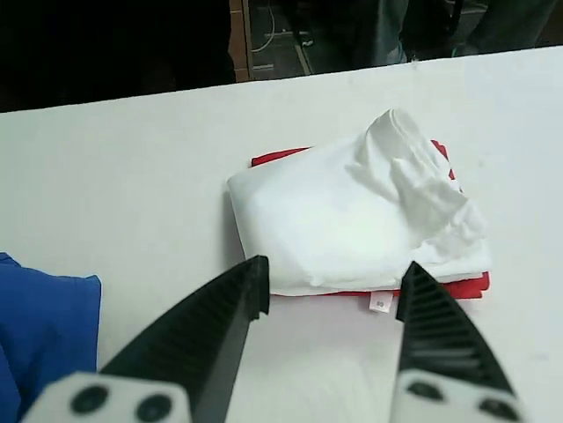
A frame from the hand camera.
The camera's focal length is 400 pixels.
true distance the flat folded red shirt at column 279, row 156 to the spot at column 549, row 358: 24 cm.
the flat folded red shirt at column 279, row 156 observed depth: 34 cm.
the spot at column 331, row 117 depth: 40 cm.
the spot at column 311, row 282 or the spot at column 360, row 174 farther away: The spot at column 360, row 174.
distance camera to the spot at column 445, row 207: 26 cm.
excess range of the spot at column 426, row 17 relative to the spot at column 549, row 358: 144 cm.
